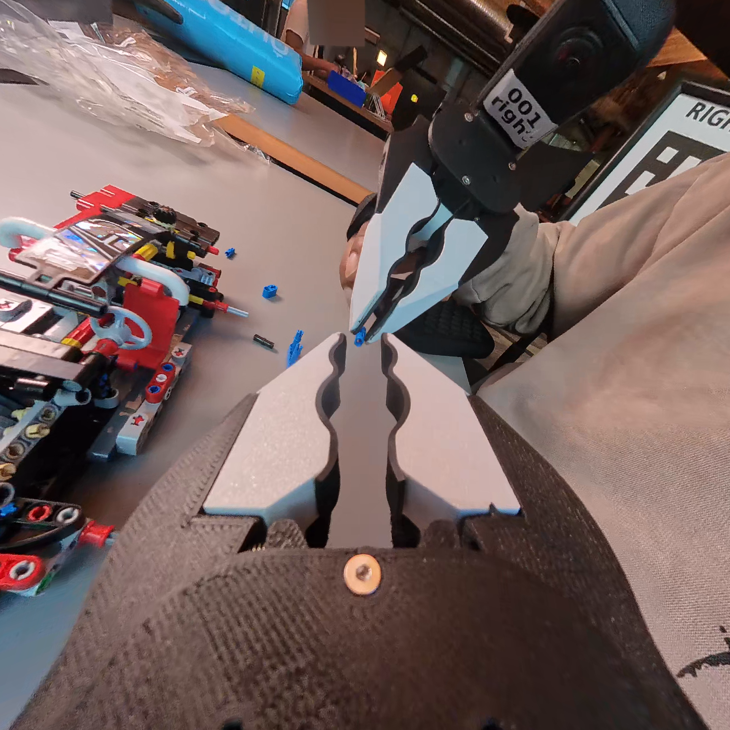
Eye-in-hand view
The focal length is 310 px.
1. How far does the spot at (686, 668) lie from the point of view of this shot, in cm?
14.0
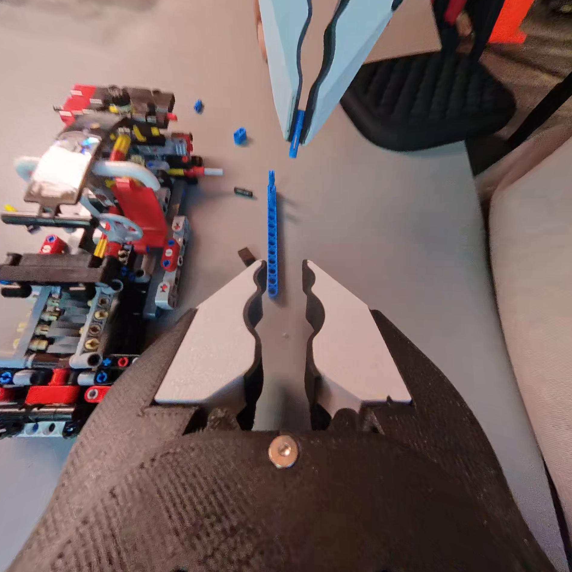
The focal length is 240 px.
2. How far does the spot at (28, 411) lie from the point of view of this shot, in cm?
11.3
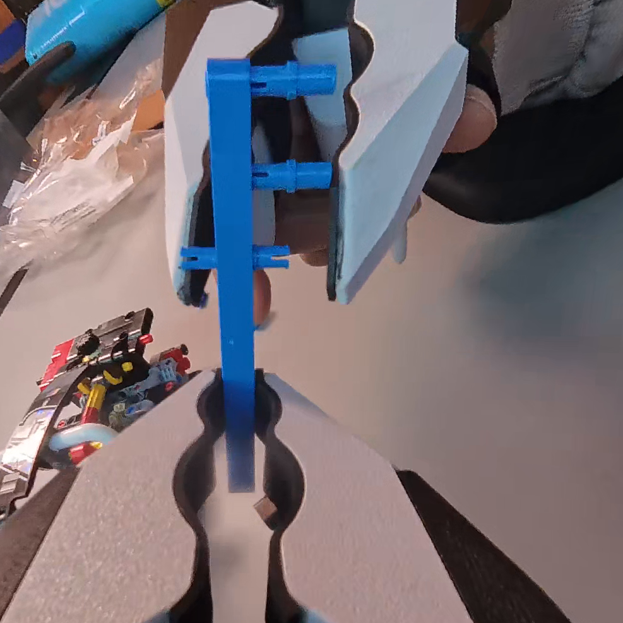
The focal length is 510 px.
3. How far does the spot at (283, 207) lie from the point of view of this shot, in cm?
19.0
